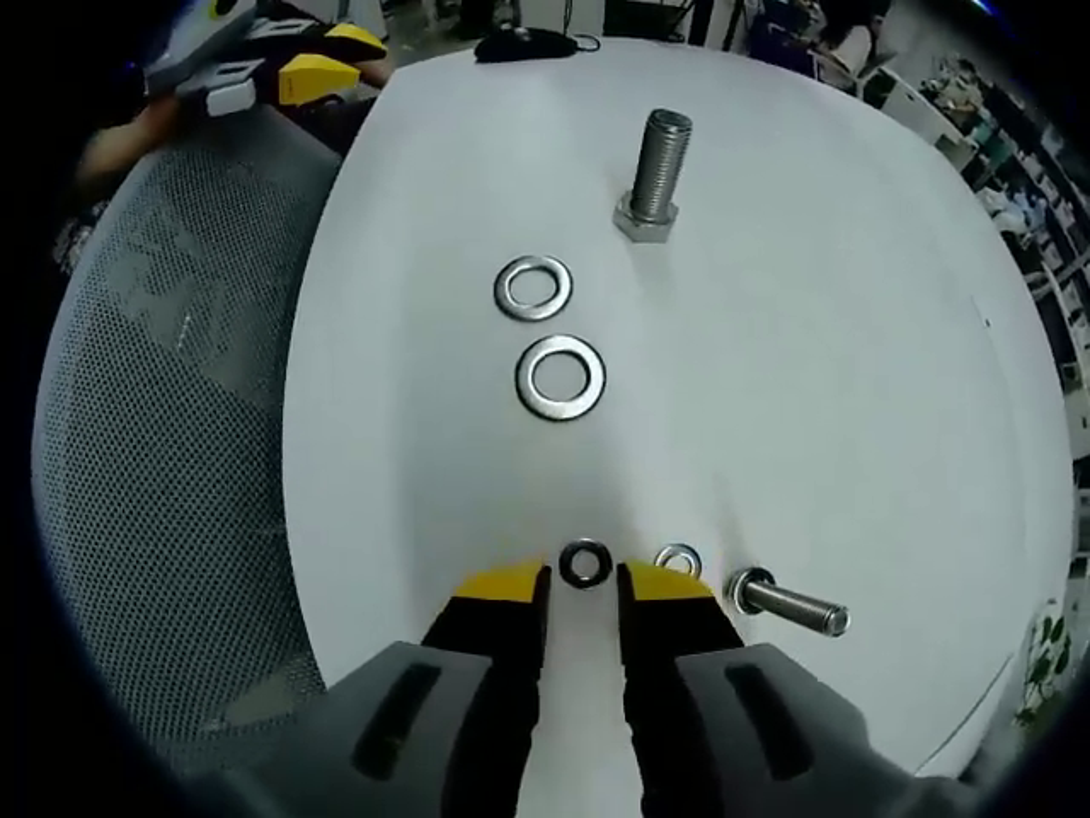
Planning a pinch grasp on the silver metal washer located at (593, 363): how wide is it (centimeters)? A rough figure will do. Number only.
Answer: 4
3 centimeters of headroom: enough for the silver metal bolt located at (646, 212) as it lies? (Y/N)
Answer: N
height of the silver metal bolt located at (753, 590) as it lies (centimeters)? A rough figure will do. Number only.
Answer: 6
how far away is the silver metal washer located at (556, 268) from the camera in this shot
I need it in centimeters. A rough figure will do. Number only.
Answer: 16
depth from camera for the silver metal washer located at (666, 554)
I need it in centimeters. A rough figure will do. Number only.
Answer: 12
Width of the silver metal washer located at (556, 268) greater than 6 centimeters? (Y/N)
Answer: N
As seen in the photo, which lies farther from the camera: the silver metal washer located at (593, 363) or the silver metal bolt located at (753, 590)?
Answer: silver metal washer
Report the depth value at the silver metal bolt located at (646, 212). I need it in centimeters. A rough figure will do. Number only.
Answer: 15
